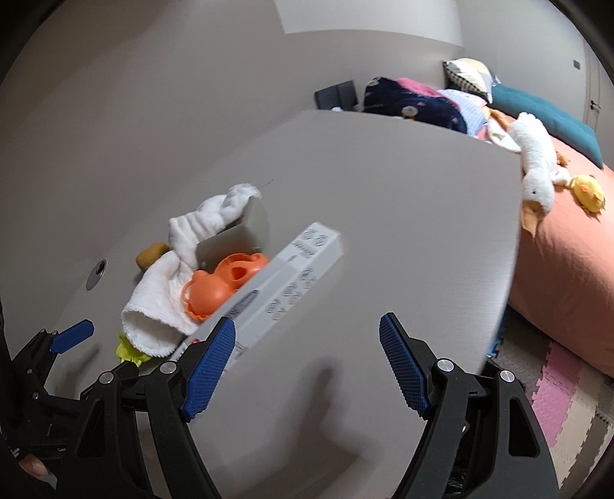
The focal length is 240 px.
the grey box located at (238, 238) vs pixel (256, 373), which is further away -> The grey box located at (238, 238)
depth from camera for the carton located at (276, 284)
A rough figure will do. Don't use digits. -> Sixteen centimetres
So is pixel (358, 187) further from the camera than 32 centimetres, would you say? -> No
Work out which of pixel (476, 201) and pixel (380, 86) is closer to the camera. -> Pixel (476, 201)
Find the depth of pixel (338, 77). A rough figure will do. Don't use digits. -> Fifty-two centimetres
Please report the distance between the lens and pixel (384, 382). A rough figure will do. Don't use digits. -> Thirteen centimetres
